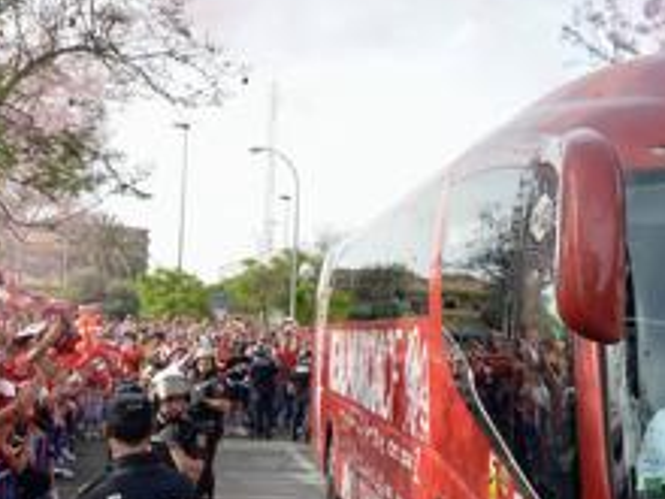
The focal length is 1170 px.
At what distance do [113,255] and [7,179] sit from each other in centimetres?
1879

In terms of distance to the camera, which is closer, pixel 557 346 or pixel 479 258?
pixel 557 346

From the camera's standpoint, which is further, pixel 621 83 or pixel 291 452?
pixel 291 452

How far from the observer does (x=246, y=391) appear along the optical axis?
25.5m

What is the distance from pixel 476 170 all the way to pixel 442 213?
66 centimetres

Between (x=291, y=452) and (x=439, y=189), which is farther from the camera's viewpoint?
(x=291, y=452)

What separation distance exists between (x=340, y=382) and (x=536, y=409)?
8097 millimetres

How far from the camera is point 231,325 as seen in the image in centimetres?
3525

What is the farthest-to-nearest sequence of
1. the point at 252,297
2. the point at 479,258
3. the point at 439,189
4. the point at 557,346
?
the point at 252,297 > the point at 439,189 > the point at 479,258 > the point at 557,346

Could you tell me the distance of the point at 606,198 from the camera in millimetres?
3841

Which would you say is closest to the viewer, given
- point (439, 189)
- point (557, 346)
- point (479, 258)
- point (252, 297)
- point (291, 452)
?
point (557, 346)

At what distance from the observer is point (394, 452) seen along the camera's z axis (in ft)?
27.9

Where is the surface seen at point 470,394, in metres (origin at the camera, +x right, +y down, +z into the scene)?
(0.73, 0.77, 6.14)

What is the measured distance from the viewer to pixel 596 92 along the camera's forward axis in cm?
558

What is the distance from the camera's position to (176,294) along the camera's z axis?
64.3 meters

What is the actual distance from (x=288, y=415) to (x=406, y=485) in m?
18.1

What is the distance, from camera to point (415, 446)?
7574 mm

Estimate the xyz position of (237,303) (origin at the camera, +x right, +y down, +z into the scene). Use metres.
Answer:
(-5.87, 3.44, 73.04)

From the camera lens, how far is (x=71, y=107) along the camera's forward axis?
22.9 m

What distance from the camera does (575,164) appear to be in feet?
12.9

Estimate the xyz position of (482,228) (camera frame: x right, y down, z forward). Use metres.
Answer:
(0.82, -0.11, 6.40)

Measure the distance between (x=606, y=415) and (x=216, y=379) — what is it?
1416 cm

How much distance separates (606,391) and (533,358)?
32.4 inches
